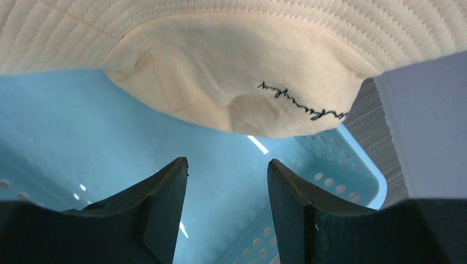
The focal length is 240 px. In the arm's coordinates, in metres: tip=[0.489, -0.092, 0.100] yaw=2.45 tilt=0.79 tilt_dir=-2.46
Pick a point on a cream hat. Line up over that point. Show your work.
Cream hat: pixel (237, 93)
Where the gripper would land: (210, 145)
Error right in the image ≈ 0.016 m
Error up in the image ≈ 0.045 m
Image right, in the arm's axes = (cos(yaw), sin(yaw)) = (cos(2.45), sin(2.45)) = (-0.770, 0.638)
Image up, in the arm's axes = (-sin(yaw), cos(yaw)) = (-0.638, -0.770)
Move = error right × image right + error up × image up = 0.016 × (-0.770, 0.638) + 0.045 × (-0.638, -0.770) = (-0.041, -0.024) m
Goal = tip + move = (0.489, -0.092) + (-0.041, -0.024) = (0.448, -0.116) m
Distance to move = √((-0.041)² + (-0.024)²) = 0.048 m
Lined up before the move (within 0.02 m)? 0.048 ≥ 0.02, so no
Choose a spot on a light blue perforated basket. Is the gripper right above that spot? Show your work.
Light blue perforated basket: pixel (83, 126)
Where the gripper would land: (210, 145)
Error right in the image ≈ -0.109 m
Error up in the image ≈ 0.020 m
Image right, in the arm's axes = (cos(yaw), sin(yaw)) = (cos(2.45), sin(2.45)) = (-0.770, 0.638)
Image up, in the arm's axes = (-sin(yaw), cos(yaw)) = (-0.638, -0.770)
Move = error right × image right + error up × image up = -0.109 × (-0.770, 0.638) + 0.020 × (-0.638, -0.770) = (0.071, -0.085) m
Goal = tip + move = (0.489, -0.092) + (0.071, -0.085) = (0.560, -0.177) m
Distance to move = √(0.071² + (-0.085)²) = 0.111 m
Lined up (within 0.02 m)? 0.111 ≥ 0.02, so no
